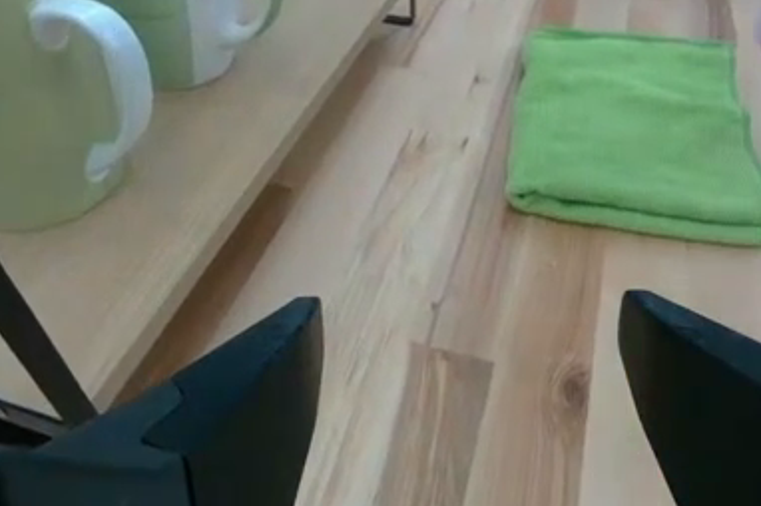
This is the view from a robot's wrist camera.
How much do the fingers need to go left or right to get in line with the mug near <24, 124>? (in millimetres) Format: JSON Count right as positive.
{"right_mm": -166}

